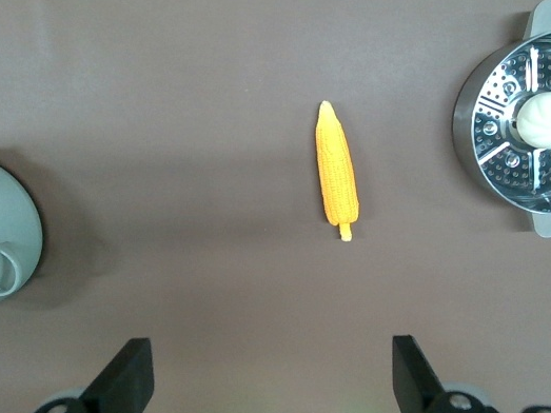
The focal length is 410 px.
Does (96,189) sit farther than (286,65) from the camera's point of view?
Yes

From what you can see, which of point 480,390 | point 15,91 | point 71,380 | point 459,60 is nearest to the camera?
point 459,60

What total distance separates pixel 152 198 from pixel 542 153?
590mm

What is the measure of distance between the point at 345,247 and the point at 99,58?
18.23 inches

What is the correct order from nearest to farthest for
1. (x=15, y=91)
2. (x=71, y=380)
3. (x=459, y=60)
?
(x=459, y=60) < (x=15, y=91) < (x=71, y=380)

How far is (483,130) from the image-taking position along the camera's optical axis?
0.57 m

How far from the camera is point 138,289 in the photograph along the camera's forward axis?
0.69m

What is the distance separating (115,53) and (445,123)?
19.35 inches

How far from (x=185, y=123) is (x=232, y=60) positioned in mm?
116

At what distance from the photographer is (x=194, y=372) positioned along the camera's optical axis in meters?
0.72

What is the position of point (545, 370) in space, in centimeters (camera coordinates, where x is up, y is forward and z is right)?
(-27.2, 65.2, 44.8)

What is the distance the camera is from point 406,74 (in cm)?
56.3

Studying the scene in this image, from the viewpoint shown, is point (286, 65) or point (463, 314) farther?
point (463, 314)

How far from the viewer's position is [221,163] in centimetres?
62.5

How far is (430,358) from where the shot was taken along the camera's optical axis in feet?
2.19

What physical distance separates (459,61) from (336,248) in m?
0.33

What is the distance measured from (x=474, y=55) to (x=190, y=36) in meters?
0.40

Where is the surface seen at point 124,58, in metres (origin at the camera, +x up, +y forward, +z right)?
(0.217, 0.601, -0.219)

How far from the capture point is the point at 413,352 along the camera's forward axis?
0.13 metres

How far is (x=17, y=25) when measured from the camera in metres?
0.60

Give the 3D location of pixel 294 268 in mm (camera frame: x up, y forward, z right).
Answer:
(-98, 654, 31)

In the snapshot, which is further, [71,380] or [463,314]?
[71,380]

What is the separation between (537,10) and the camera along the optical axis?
0.47m
